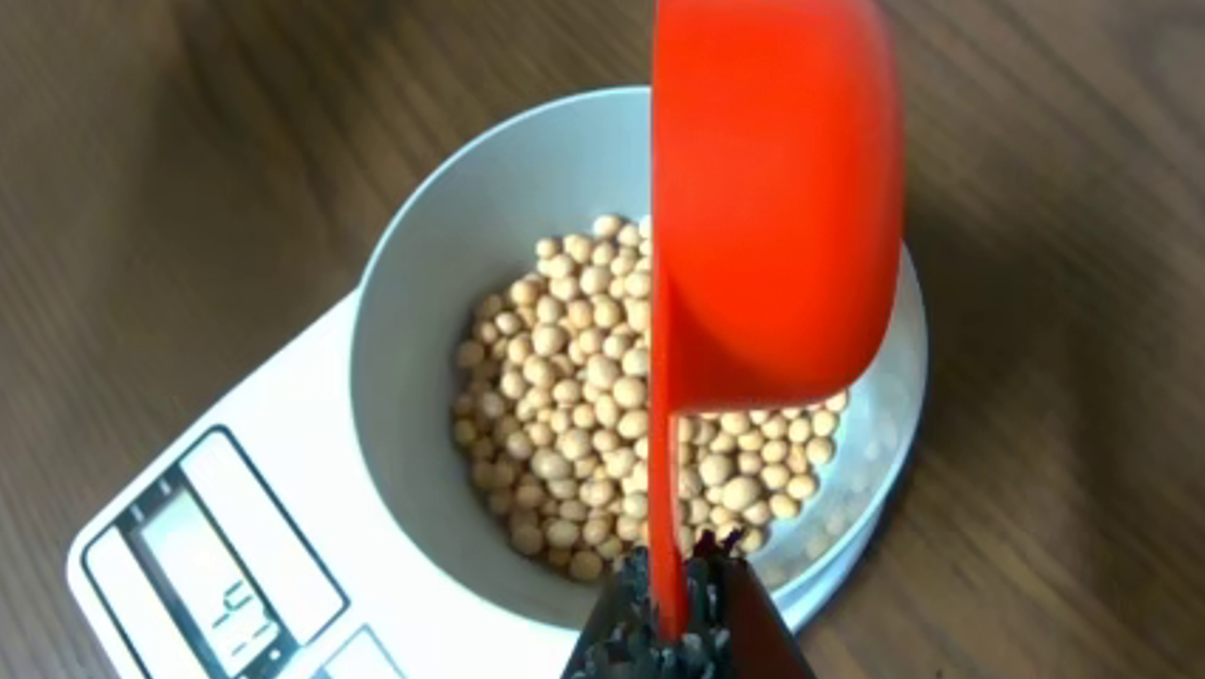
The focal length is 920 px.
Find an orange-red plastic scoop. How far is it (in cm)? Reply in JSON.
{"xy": [773, 77], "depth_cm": 9.8}
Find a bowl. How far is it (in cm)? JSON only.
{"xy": [547, 173], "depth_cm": 22.3}
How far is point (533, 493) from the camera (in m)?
0.214
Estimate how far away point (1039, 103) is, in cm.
29.5
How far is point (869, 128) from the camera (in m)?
0.099
